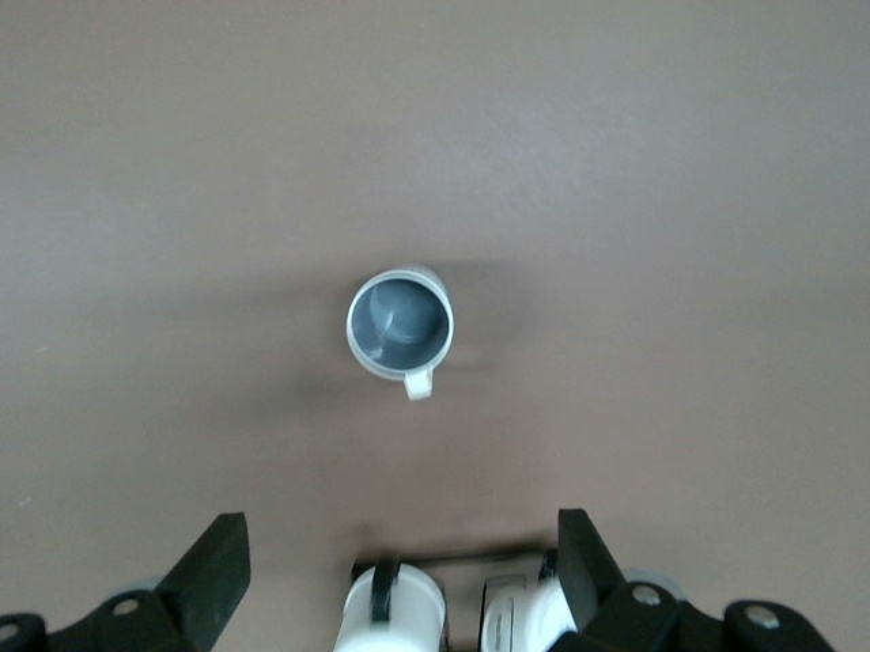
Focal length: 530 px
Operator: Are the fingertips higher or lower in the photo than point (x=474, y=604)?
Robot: The fingertips are higher in the photo.
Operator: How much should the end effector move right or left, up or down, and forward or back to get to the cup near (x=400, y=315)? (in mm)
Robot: That's 22 mm left, 32 mm up and 338 mm forward.
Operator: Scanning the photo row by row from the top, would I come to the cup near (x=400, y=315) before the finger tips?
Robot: Yes.
